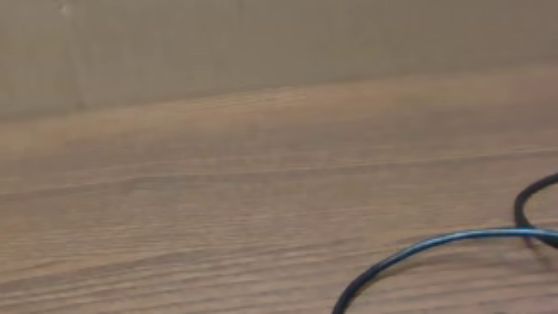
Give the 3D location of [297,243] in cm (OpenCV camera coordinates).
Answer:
(1.0, 5.6, 41.3)

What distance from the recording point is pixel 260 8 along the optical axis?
597 millimetres

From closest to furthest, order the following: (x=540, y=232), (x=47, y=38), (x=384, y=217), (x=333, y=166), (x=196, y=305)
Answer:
(x=196, y=305), (x=540, y=232), (x=384, y=217), (x=333, y=166), (x=47, y=38)

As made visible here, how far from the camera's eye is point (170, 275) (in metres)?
0.39

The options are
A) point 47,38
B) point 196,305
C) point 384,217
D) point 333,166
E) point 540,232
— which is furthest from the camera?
point 47,38

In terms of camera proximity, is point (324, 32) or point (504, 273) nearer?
point (504, 273)

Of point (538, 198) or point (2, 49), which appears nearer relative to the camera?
point (538, 198)

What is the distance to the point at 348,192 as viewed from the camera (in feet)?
1.51

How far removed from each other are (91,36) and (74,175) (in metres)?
0.17

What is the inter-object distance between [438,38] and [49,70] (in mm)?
397

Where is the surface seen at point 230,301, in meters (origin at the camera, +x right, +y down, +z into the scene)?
(-0.030, 0.086, 0.368)

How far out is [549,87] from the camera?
1.927ft

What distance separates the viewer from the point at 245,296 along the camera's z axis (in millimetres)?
372

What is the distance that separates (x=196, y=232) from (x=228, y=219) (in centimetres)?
2.6

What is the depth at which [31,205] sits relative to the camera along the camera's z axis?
47.2 centimetres

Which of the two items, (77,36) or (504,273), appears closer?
(504,273)

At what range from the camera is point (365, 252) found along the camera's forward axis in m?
0.40

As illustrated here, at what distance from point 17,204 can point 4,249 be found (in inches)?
2.42

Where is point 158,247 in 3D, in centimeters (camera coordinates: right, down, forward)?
(-8.4, 6.2, 41.6)

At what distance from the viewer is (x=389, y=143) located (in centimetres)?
51.8

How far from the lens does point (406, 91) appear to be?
23.91 inches

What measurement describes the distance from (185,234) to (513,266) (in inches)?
8.09

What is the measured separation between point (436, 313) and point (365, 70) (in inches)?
13.09
